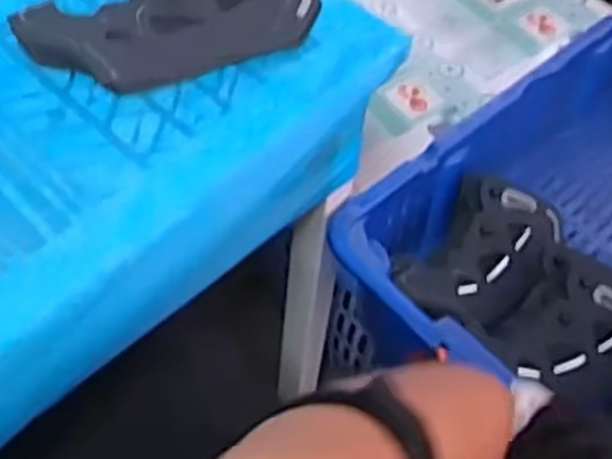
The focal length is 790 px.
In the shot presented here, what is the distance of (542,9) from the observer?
4.037 feet

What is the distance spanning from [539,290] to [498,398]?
0.455 meters

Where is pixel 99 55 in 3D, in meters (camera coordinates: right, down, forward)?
(-0.147, -0.124, 0.543)

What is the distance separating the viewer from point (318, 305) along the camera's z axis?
3.019ft

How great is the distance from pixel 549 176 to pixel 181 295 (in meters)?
0.629

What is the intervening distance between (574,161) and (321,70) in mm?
570

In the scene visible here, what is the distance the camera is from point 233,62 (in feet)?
1.890

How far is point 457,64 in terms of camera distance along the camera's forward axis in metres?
1.161

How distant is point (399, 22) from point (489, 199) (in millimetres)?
443

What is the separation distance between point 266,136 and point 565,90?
61.2cm

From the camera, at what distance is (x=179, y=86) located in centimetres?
55.9

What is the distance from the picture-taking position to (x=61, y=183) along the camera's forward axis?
1.659 ft

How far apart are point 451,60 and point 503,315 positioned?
18.82 inches

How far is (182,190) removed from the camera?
0.506m

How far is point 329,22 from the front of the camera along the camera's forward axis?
1.987 ft

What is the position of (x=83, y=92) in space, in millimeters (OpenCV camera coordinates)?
(-159, -98, 549)

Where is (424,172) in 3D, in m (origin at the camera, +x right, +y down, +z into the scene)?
(0.120, -0.062, 0.823)

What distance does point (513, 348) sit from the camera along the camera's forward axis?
0.806 meters
